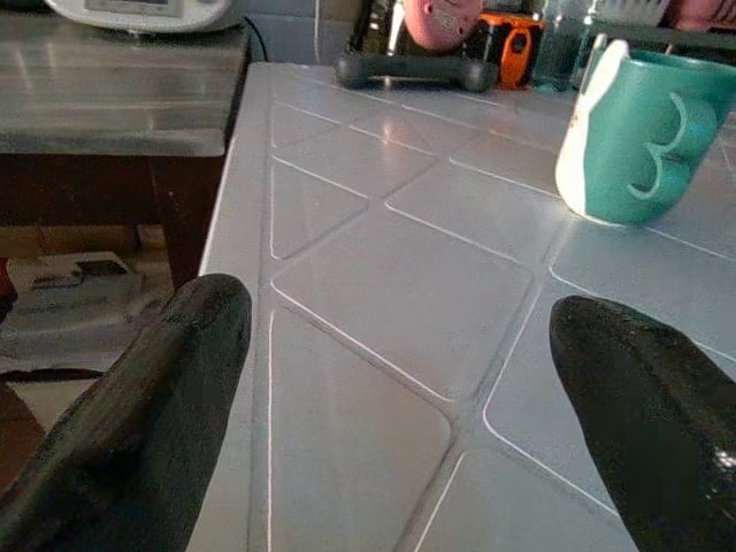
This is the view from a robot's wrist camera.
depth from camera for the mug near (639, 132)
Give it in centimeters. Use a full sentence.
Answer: From where the picture was taken, the mug near (639, 132) is about 24.4 cm away.
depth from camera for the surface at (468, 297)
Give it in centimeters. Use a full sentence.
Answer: From where the picture was taken, the surface at (468, 297) is about 21.3 cm away.
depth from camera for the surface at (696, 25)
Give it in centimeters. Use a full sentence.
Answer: From where the picture was taken, the surface at (696, 25) is about 71.4 cm away.
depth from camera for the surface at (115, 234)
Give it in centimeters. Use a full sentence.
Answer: From where the picture was taken, the surface at (115, 234) is about 89.0 cm away.
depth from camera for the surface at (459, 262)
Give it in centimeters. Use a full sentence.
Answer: From where the picture was taken, the surface at (459, 262) is about 23.7 cm away.
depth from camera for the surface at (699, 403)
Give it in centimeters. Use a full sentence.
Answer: From where the picture was taken, the surface at (699, 403) is about 6.3 cm away.
